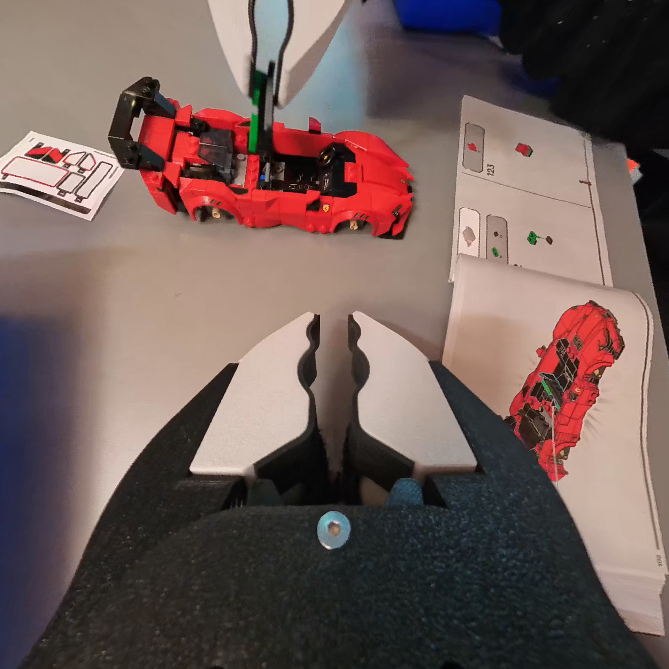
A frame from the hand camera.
Query: Depth reading at the surface at x=444, y=477, in centimetres? Round it. Don't use digits.
Result: six centimetres
Query: Is the surface at x=29, y=583 in front of the surface at x=613, y=508, as seen from the camera?
Result: yes
Query: Find which of the surface at x=235, y=184 and the surface at x=447, y=38 lies farther from the camera.
Result: the surface at x=447, y=38
Query: Estimate the true distance between the surface at x=217, y=169 and the surface at x=613, y=508. I need it in centimetres. Round it. Don't use digits.
Result: thirty centimetres
Query: What's the range from the camera to the surface at x=298, y=173, in centimetres? Round it. Don't use digits.
Result: nineteen centimetres
Query: How much is the distance from the surface at x=298, y=173 to the surface at x=29, y=583, in centimetres? Round it. Don't use digits.
Result: twenty-five centimetres
Query: What depth does the camera see the surface at x=217, y=169 at, in centimetres? Round it. Don't use digits.
Result: seventeen centimetres
